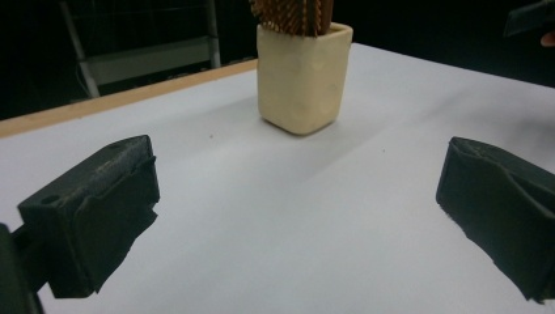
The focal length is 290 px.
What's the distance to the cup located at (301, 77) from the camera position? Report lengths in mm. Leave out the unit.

282

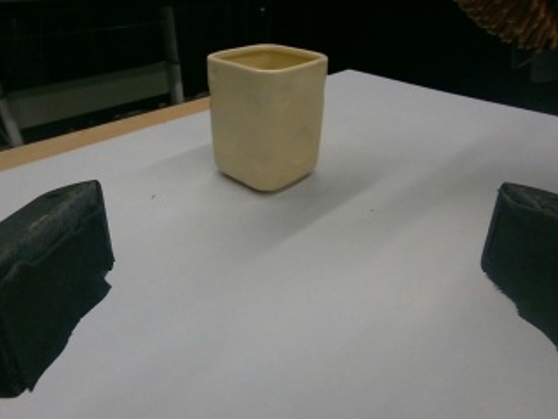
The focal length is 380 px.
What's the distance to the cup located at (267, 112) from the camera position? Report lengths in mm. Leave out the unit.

293

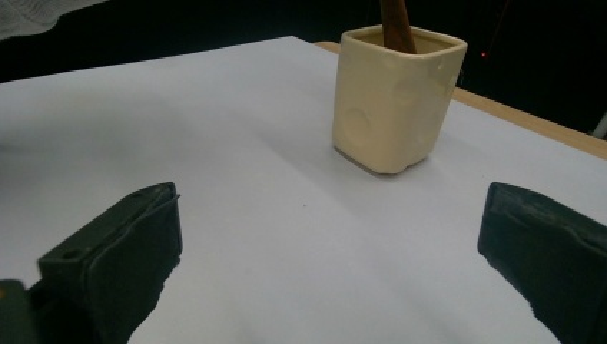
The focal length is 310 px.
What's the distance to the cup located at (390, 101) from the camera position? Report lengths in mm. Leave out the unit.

234

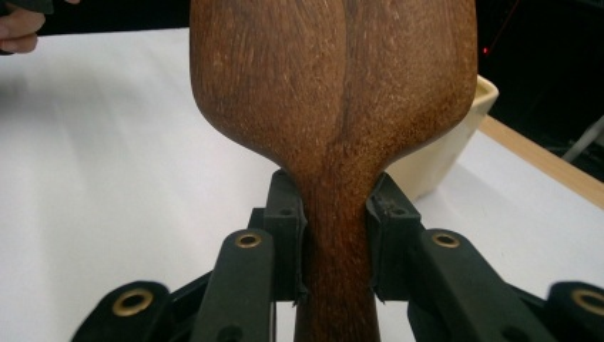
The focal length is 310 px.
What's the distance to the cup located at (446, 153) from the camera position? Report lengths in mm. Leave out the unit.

244

